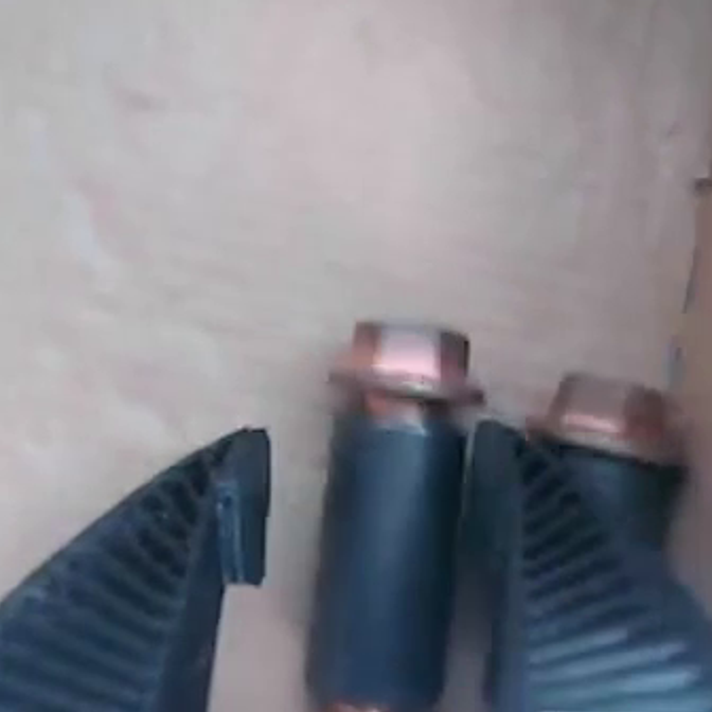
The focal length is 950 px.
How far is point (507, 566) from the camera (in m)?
0.099
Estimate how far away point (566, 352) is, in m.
0.144
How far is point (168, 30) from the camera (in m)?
0.151
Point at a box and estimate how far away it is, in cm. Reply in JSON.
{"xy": [128, 83], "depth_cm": 15.0}
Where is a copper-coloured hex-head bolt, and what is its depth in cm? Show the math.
Pixel: (609, 416)
Opposite edges: (551, 402), (673, 430)
Apparent span = sqrt((673 - 551)^2 + (430 - 402)^2) = 125 px
Real span: about 1.7 cm
Distance = focal length * real span / apparent span = 950 * 1.7 / 125 = 12.9 cm
